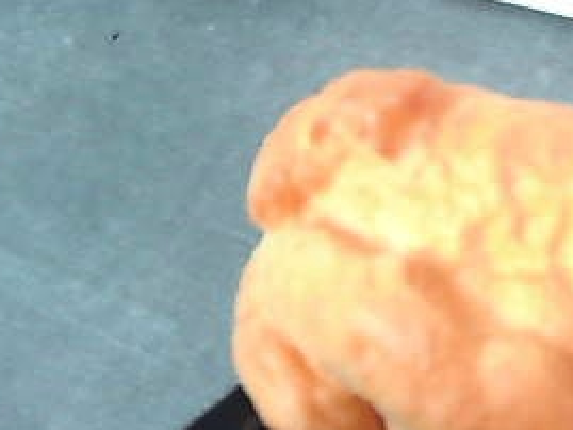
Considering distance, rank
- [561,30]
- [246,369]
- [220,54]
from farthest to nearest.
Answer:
[220,54], [561,30], [246,369]

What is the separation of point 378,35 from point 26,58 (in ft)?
0.503

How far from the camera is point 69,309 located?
36.5 centimetres

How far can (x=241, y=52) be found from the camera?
0.391 metres

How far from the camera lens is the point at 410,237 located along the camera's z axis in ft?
0.312

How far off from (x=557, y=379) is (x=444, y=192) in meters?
0.022

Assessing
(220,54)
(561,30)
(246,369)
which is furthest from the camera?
(220,54)

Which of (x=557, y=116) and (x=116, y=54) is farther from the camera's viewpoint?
(x=116, y=54)

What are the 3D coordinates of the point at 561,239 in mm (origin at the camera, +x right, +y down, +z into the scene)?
(27, 3, 94)

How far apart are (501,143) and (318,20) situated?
0.972 feet

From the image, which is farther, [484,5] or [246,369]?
[484,5]

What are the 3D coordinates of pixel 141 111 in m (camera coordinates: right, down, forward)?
(-0.057, -0.042, 0.394)

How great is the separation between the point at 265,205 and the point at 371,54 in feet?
0.899

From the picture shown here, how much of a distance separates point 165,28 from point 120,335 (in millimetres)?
133

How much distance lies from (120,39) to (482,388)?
1.148 ft

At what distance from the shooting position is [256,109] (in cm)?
37.6

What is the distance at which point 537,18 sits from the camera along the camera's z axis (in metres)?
0.352

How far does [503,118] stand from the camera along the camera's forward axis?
0.334 ft

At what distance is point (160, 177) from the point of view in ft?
1.239

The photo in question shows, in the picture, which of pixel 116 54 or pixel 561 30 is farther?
pixel 116 54

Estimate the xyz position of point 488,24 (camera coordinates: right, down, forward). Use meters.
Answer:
(0.077, -0.073, 0.358)

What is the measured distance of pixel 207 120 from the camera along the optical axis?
382 mm

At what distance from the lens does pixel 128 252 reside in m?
0.368
